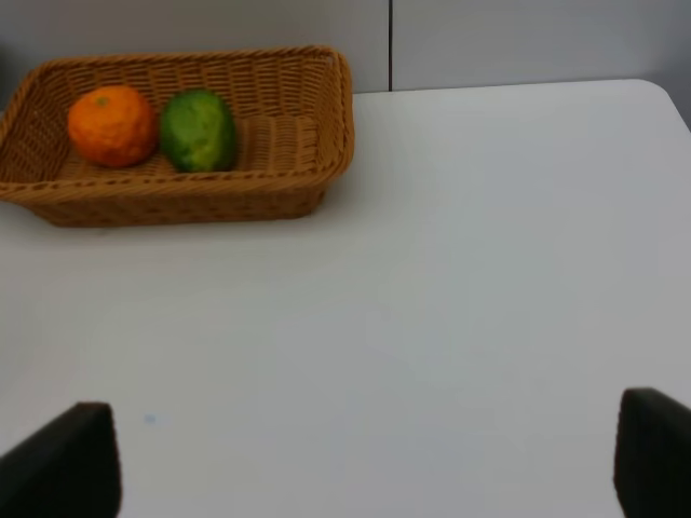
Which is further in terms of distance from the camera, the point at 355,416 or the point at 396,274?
the point at 396,274

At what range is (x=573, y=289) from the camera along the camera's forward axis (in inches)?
18.22

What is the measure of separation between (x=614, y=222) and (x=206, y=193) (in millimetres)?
311

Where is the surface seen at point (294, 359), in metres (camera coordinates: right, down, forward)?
(-0.033, 0.064, 0.436)

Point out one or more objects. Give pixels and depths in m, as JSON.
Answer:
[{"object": "tan basket", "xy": [334, 107], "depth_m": 0.554}]

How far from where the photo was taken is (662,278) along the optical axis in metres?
0.464

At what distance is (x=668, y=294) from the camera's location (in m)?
0.454

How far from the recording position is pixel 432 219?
523mm

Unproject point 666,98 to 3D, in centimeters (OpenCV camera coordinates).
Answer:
(30.2, -15.5, 61.5)

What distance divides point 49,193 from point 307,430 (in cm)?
25.1

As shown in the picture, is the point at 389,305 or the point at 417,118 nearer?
the point at 389,305

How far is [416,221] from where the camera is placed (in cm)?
52.2

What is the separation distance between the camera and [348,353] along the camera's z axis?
0.438 metres

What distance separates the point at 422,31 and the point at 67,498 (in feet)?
1.881

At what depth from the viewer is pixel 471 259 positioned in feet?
1.606

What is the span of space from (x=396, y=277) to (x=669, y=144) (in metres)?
0.281

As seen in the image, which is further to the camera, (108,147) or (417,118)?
(417,118)

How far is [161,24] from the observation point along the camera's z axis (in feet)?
1.931
